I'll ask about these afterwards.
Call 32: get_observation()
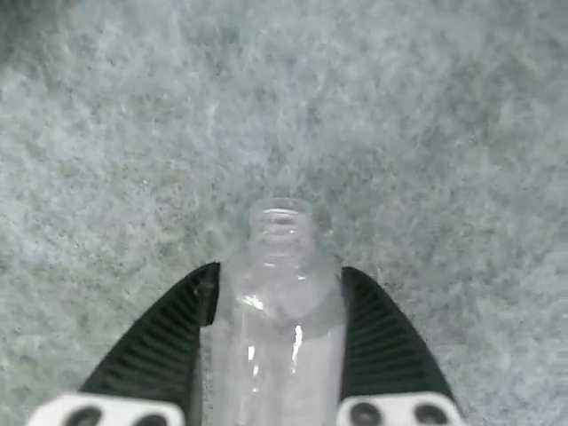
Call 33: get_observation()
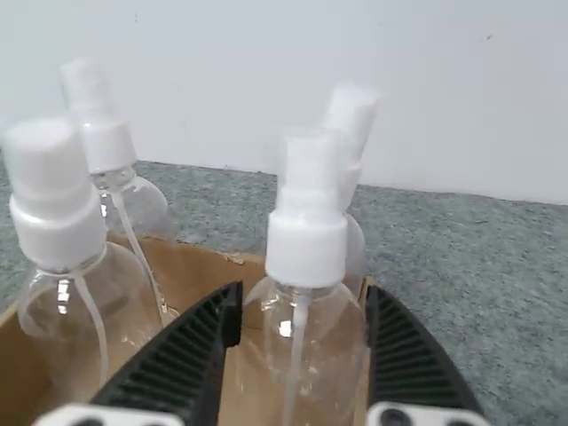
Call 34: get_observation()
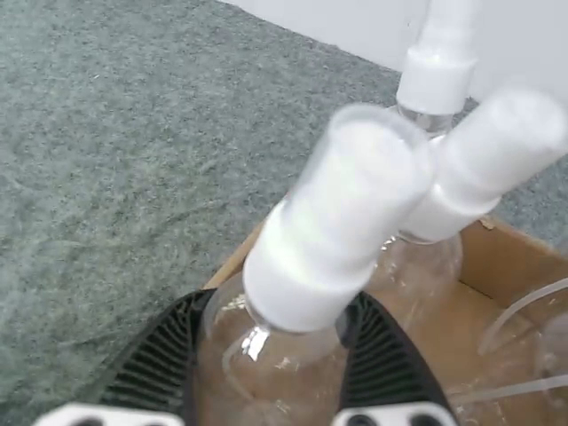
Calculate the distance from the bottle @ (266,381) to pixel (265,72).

Looks like 0.287 m.

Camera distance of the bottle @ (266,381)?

0.096 m.

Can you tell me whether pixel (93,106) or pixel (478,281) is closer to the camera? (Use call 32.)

Pixel (93,106), I think.

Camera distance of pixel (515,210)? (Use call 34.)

Estimated at 0.273 m.

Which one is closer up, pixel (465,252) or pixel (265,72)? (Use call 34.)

Pixel (465,252) is closer to the camera.

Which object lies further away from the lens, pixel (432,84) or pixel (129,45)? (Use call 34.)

Pixel (129,45) lies farther out.

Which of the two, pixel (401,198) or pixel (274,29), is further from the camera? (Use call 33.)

Pixel (401,198) is farther.

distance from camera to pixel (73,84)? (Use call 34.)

About 0.299 m from the camera.

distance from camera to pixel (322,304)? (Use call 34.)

Around 0.073 m.

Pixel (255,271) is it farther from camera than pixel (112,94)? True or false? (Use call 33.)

false

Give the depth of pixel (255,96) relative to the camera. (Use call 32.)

0.129 m.

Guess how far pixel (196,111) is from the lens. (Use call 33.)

It's about 0.363 m away.

